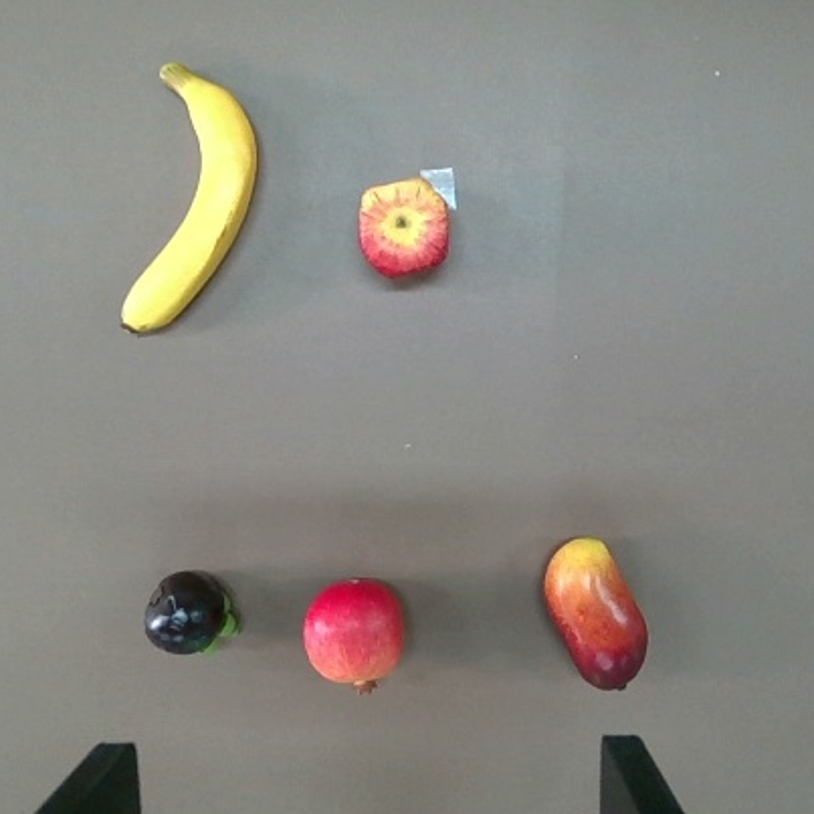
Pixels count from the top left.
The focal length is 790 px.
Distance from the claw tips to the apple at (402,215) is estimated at 0.441m.
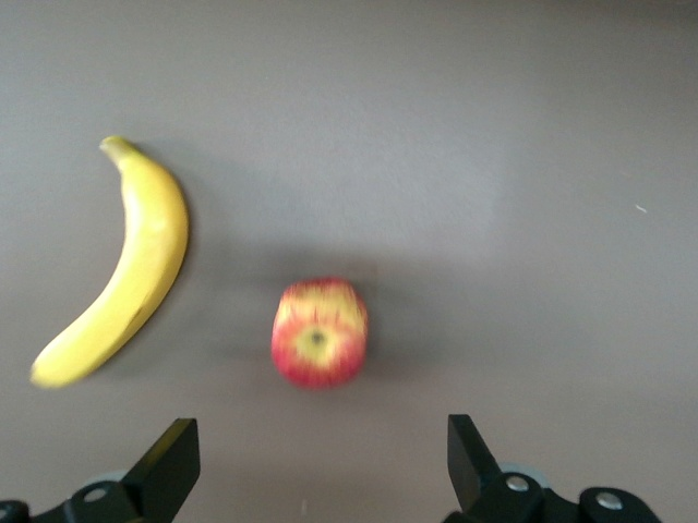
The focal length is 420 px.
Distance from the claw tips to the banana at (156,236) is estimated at 0.202m.
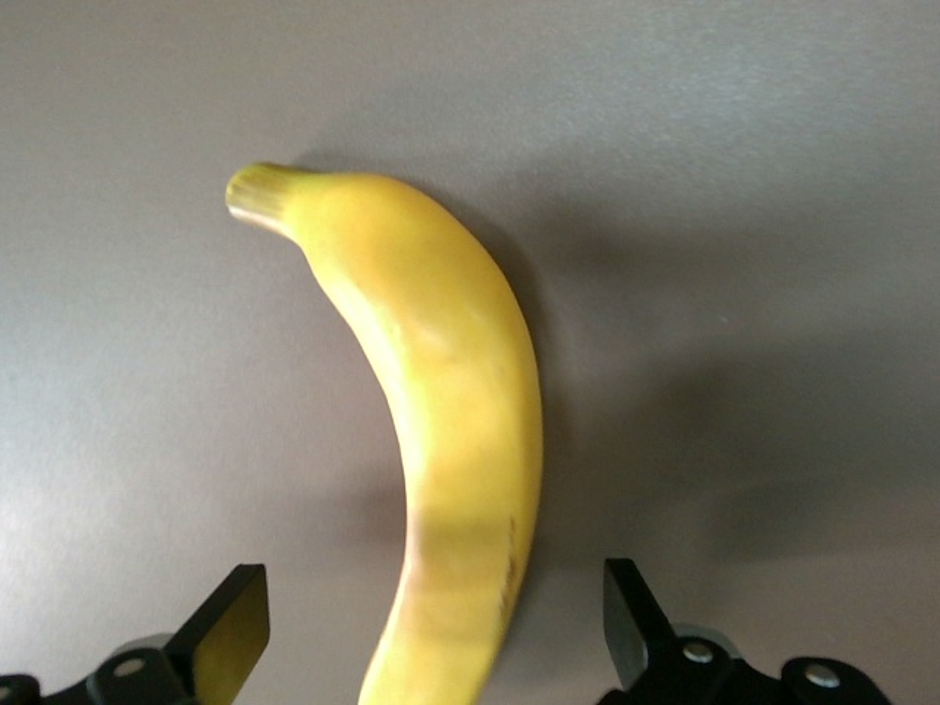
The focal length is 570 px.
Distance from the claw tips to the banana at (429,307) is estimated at 0.080m.
